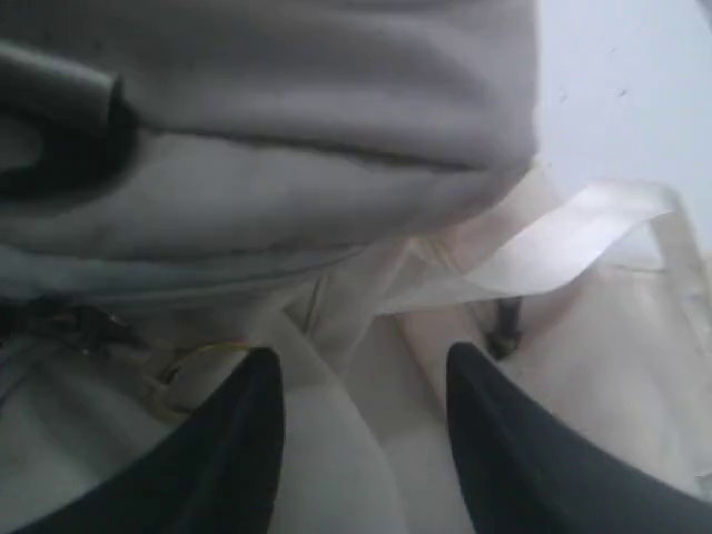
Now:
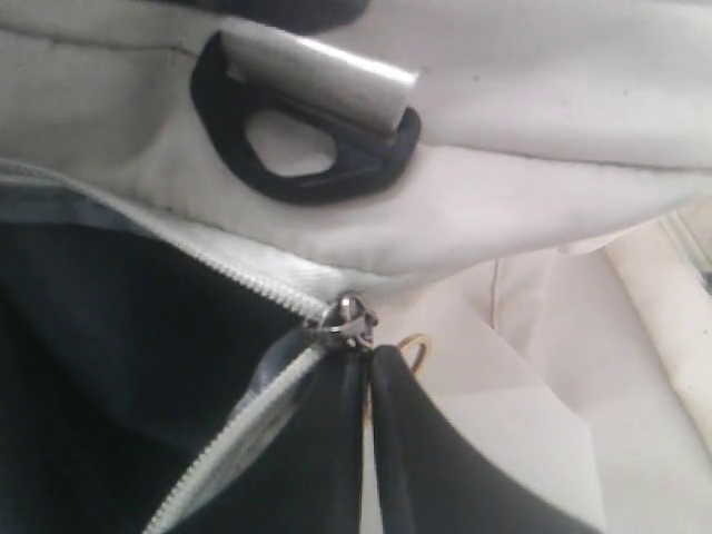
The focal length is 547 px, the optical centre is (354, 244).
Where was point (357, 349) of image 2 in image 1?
on the gripper
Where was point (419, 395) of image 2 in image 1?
on the gripper
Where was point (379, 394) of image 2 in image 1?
on the gripper
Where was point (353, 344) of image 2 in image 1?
moved
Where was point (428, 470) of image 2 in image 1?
on the gripper
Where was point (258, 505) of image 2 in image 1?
on the gripper
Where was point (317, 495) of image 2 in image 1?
on the gripper
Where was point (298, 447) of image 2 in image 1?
on the gripper
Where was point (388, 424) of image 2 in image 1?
on the gripper
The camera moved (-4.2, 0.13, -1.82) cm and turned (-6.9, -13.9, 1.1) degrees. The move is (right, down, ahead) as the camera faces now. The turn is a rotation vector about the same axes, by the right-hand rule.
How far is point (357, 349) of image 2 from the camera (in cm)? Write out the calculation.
Match in image 1: it moves with the camera, so can't triangulate
Estimated depth ~ 11.3 cm
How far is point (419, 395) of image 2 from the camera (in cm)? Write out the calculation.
Match in image 1: it moves with the camera, so can't triangulate
Estimated depth ~ 9.4 cm
